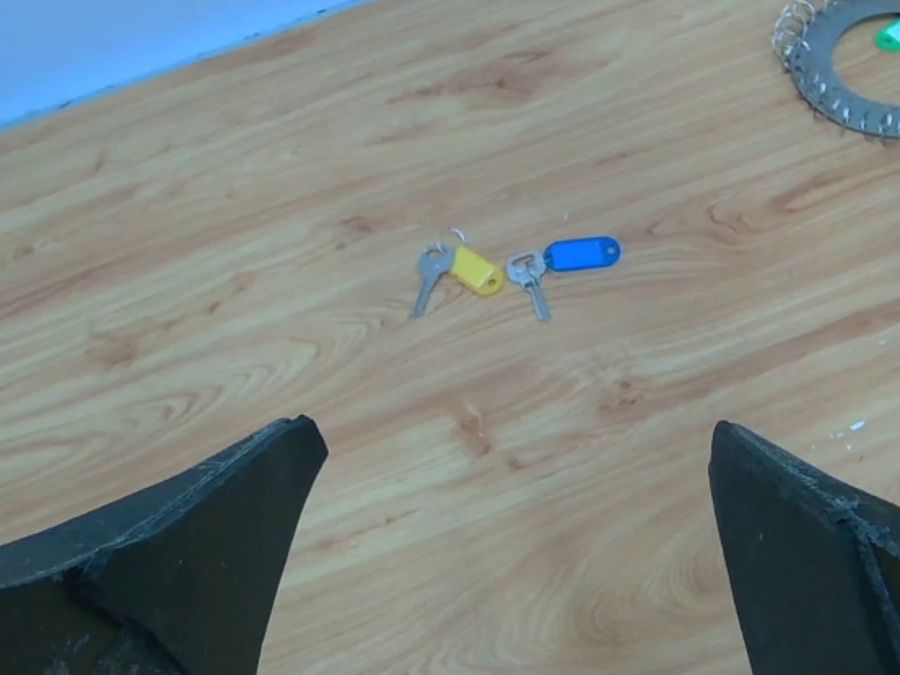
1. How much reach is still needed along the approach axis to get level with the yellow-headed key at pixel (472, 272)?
246 mm
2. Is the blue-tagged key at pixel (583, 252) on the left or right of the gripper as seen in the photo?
Right
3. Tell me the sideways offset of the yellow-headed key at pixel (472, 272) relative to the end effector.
25 mm left
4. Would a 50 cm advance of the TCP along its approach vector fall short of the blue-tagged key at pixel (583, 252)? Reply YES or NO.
NO
